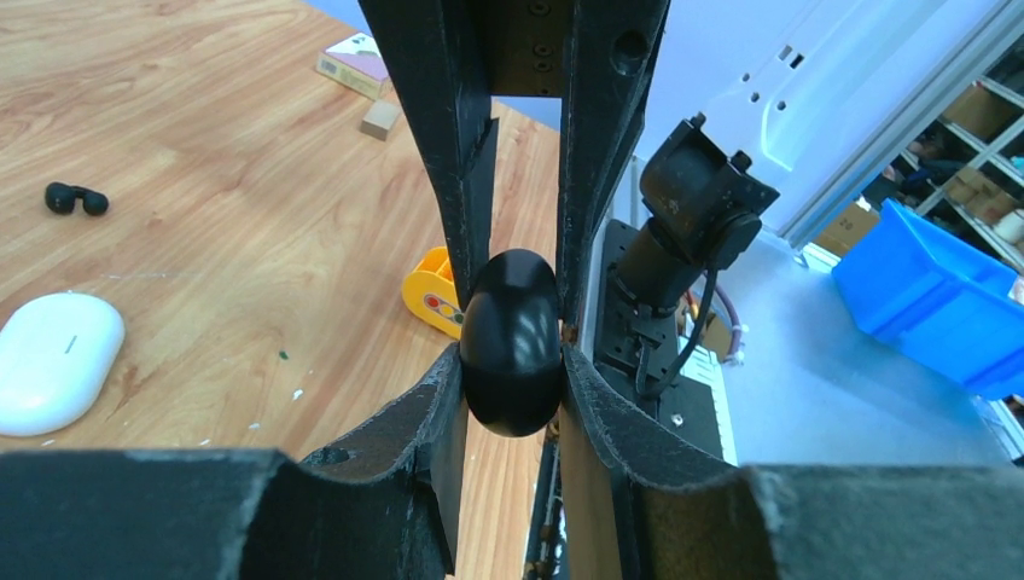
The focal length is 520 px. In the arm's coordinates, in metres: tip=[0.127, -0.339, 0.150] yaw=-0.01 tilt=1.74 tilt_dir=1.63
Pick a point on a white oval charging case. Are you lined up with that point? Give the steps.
White oval charging case: at (53, 364)
Going straight down, the gripper lands at: (516, 356)
Offset right in the picture ≈ -0.153 m
Offset up in the picture ≈ 0.035 m
Picture right, in the arm's axes = (cos(yaw), sin(yaw)) = (cos(-0.01), sin(-0.01)) = (1.000, -0.010)
Picture up, in the arm's axes = (-sin(yaw), cos(yaw)) = (0.010, 1.000)
Move = offset right × picture right + offset up × picture up = -0.153 × (1.000, -0.010) + 0.035 × (0.010, 1.000) = (-0.153, 0.037) m
Target = tip + move = (0.127, -0.339) + (-0.153, 0.037) = (-0.026, -0.302) m
Length of the move = √((-0.153)² + 0.037²) = 0.157 m
Lined up (within 0.02 m)? 0.157 ≥ 0.02, so no
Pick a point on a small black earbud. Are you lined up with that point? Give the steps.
Small black earbud: at (70, 193)
Going straight down, the gripper lands at: (516, 356)
Offset right in the picture ≈ -0.211 m
Offset up in the picture ≈ 0.144 m
Picture right, in the arm's axes = (cos(yaw), sin(yaw)) = (cos(-0.01), sin(-0.01)) = (1.000, -0.010)
Picture up, in the arm's axes = (-sin(yaw), cos(yaw)) = (0.010, 1.000)
Move = offset right × picture right + offset up × picture up = -0.211 × (1.000, -0.010) + 0.144 × (0.010, 1.000) = (-0.210, 0.146) m
Target = tip + move = (0.127, -0.339) + (-0.210, 0.146) = (-0.083, -0.193) m
Length of the move = √((-0.210)² + 0.146²) = 0.256 m
Lined up (within 0.02 m)? 0.256 ≥ 0.02, so no
